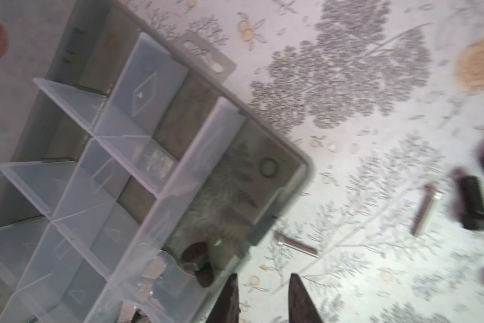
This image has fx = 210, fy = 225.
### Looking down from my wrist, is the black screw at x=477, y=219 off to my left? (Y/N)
N

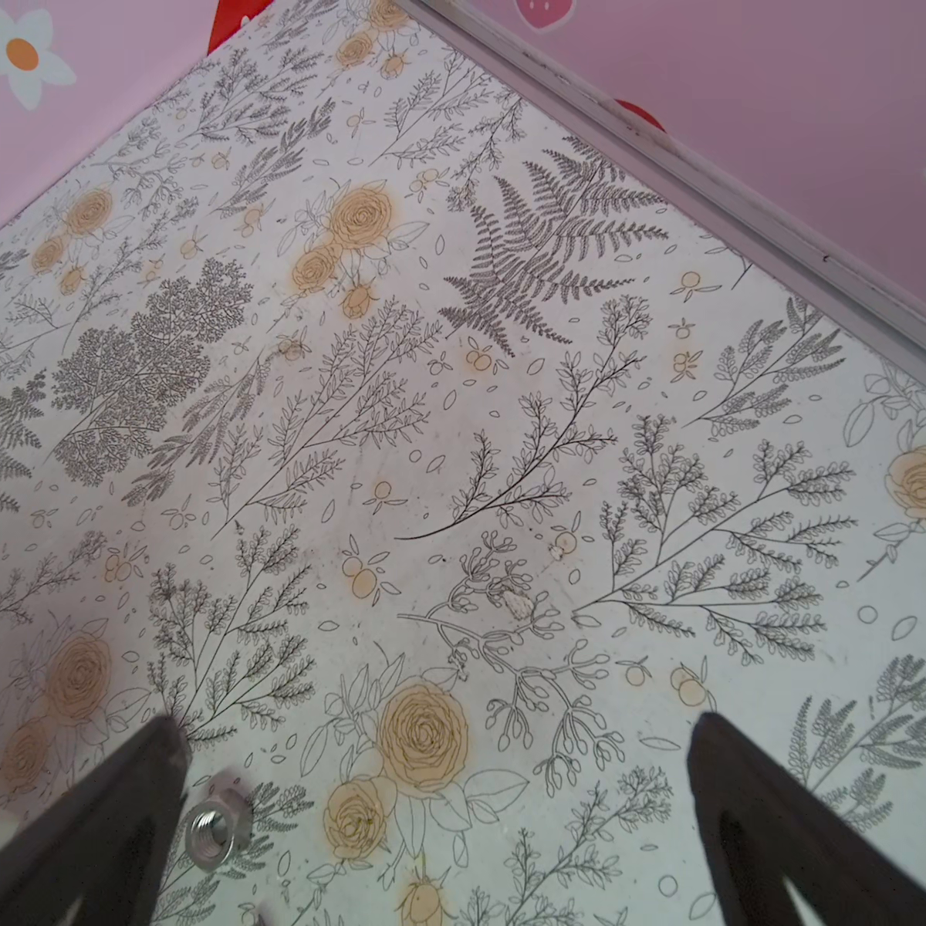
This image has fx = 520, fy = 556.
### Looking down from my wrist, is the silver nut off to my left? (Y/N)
Y

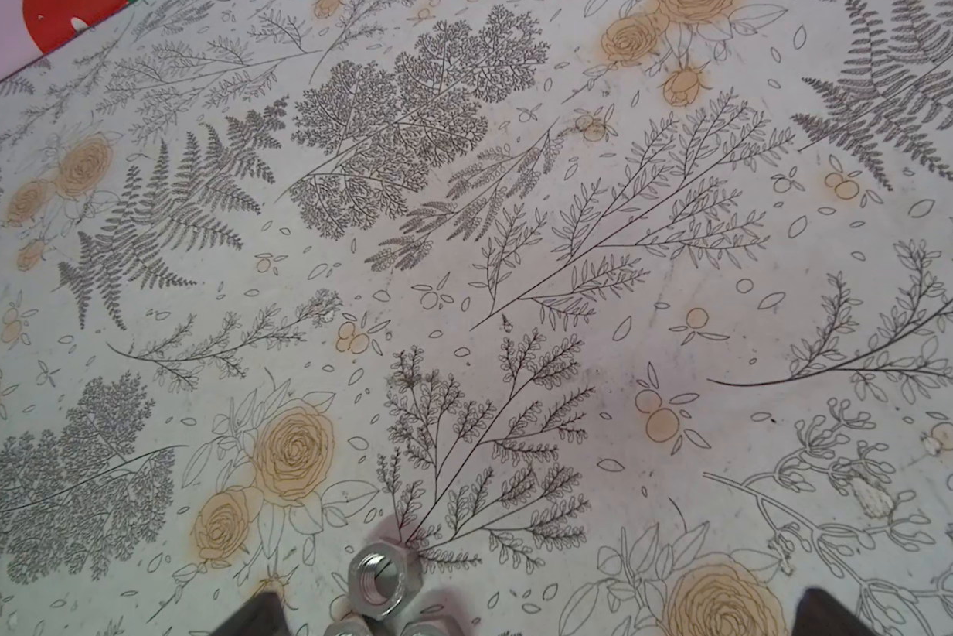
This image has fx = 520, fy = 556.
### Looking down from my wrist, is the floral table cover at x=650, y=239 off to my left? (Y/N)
N

